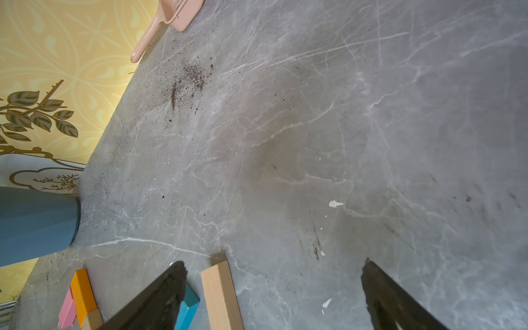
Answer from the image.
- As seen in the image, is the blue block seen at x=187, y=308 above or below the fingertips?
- Below.
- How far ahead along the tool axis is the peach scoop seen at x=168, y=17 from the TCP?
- Around 29.4 cm.
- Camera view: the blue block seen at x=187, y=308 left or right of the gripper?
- Left.
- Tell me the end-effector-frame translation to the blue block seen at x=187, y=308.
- Left by 8.6 cm / down by 11.8 cm / forward by 4.5 cm.
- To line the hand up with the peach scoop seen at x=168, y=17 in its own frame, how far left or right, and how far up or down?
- Left by 16.3 cm / up by 15.3 cm.
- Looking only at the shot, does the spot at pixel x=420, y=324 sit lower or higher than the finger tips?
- Lower.
